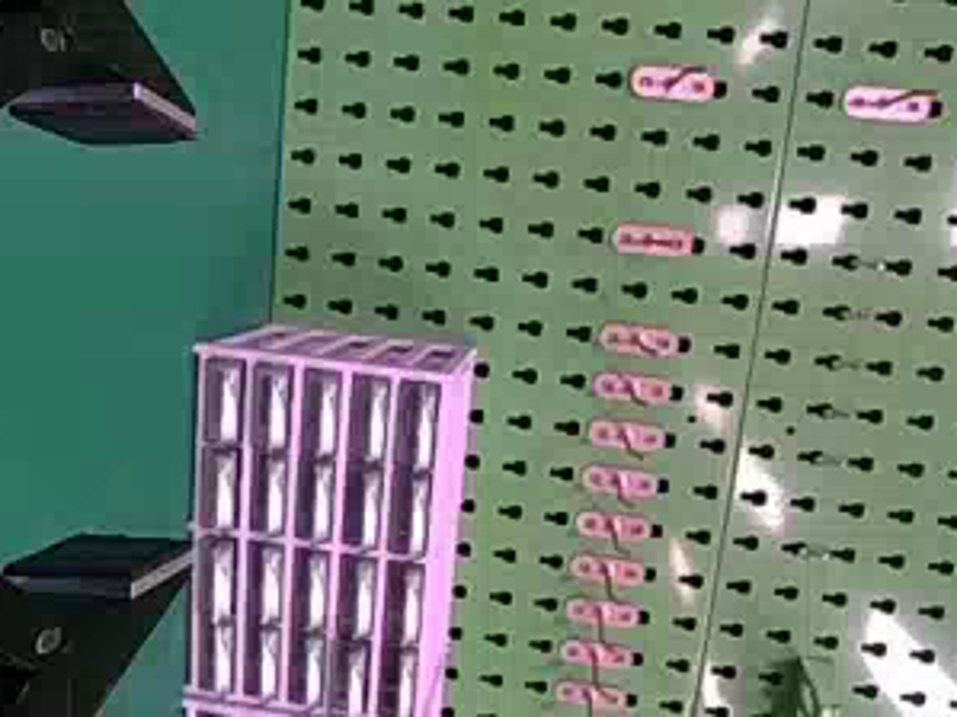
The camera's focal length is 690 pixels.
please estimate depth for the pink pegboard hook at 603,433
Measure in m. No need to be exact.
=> Roughly 0.71 m
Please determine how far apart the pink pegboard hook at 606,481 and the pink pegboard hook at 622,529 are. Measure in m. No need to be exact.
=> Roughly 0.06 m
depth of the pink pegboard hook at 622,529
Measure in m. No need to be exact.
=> Roughly 0.73 m
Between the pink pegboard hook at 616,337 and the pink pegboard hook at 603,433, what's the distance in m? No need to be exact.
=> Roughly 0.10 m
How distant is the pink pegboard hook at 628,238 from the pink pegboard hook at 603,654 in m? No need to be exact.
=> Roughly 0.45 m
